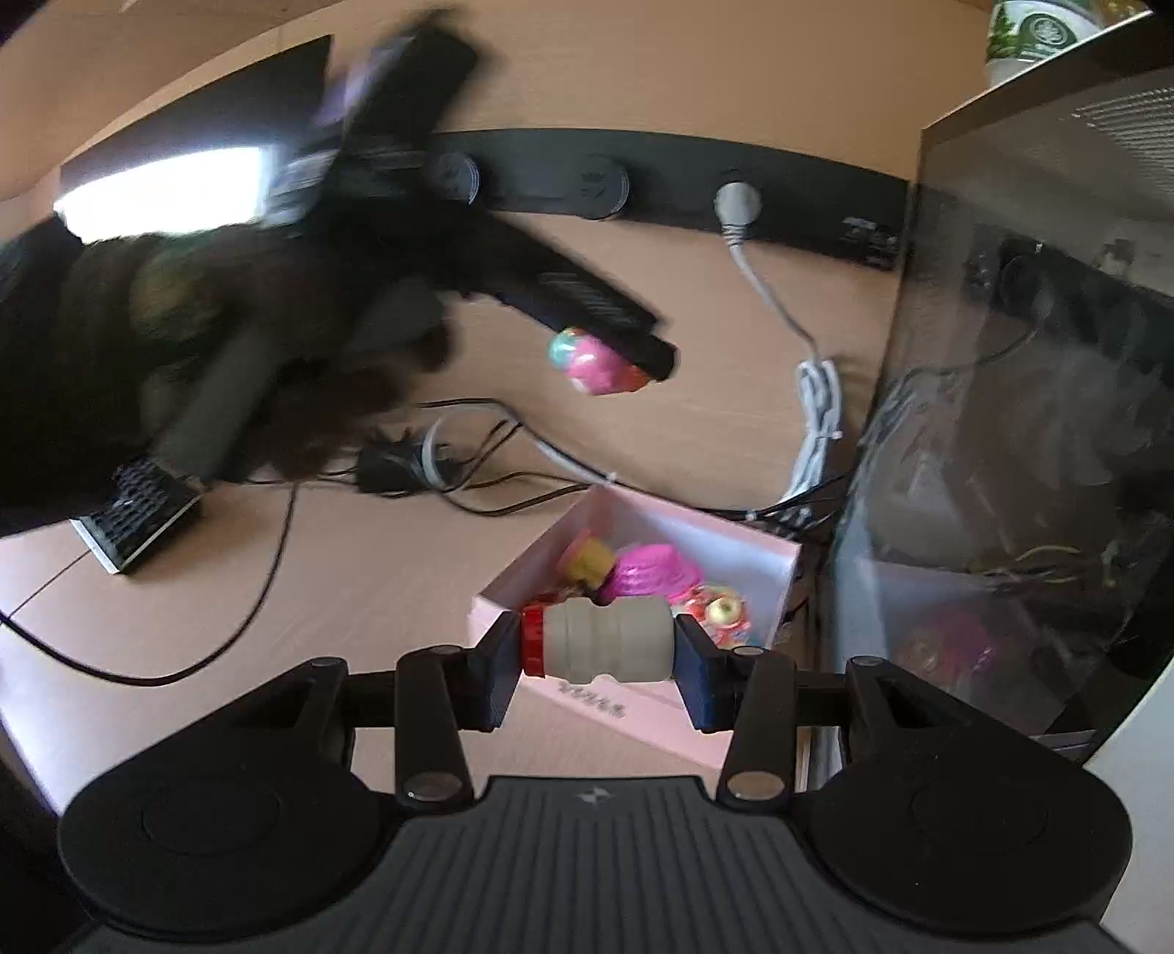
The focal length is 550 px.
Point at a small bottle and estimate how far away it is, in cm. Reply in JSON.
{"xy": [577, 641], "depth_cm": 12.7}
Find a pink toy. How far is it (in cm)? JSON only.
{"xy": [654, 568], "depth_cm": 41.9}
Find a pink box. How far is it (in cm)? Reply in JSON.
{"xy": [752, 561], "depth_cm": 46.6}
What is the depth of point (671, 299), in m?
0.477
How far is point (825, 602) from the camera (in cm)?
42.6
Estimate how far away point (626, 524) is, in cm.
51.5
